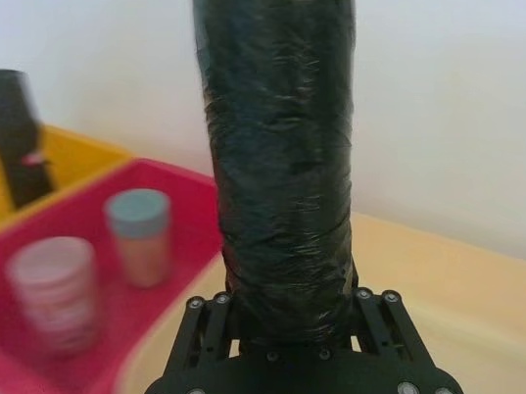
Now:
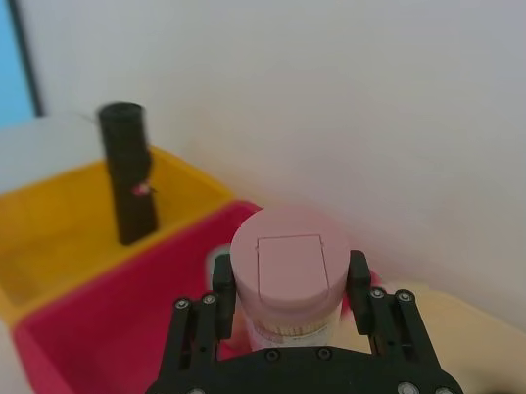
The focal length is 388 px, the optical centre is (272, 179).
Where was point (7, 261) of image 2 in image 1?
out of view
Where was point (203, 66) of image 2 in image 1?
[84, 36]
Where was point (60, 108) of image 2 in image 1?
out of view
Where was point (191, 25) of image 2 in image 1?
out of view
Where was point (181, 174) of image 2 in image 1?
[75, 146]
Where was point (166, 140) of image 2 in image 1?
[56, 122]
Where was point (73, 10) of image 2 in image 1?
out of view
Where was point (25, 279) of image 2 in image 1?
out of view
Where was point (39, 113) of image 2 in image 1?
out of view
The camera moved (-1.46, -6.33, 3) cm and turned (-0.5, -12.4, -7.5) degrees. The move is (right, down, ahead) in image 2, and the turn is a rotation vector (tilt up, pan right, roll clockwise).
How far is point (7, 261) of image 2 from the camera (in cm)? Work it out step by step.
Same point in image 1: out of view, so can't triangulate
Depth by eye ≈ 41.6 cm
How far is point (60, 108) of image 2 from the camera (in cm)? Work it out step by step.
Same point in image 1: out of view, so can't triangulate
Depth by eye ≈ 82.1 cm
